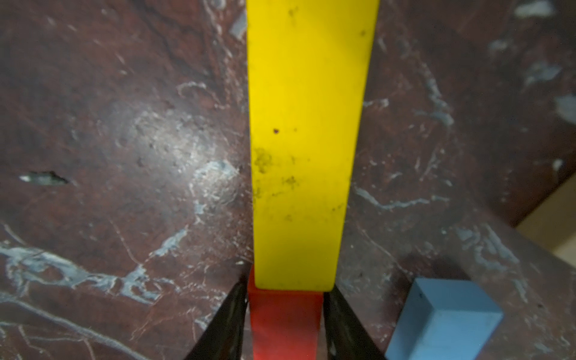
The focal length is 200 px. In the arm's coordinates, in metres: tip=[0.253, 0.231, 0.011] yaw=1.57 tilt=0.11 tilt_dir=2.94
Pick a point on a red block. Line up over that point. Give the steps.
Red block: pixel (285, 327)
Where the gripper would land: (284, 292)
Gap right in the image ≈ 0.000 m
Gap up in the image ≈ -0.003 m
Image right, in the arm's axes = (cos(yaw), sin(yaw)) = (cos(1.57), sin(1.57)) = (0.001, 1.000)
Image up, in the arm's axes = (-sin(yaw), cos(yaw)) = (-1.000, 0.001)
Move = gap right * image right + gap up * image up = 0.000 * (0.001, 1.000) + (-0.003) * (-1.000, 0.001) = (0.003, 0.000) m
Target = tip + move = (0.253, 0.231) + (0.003, 0.000) = (0.256, 0.231) m
Length of the move = sqrt(0.003^2 + 0.000^2) = 0.003 m
Lined up already (within 0.02 m)? 0.003 < 0.02, so yes
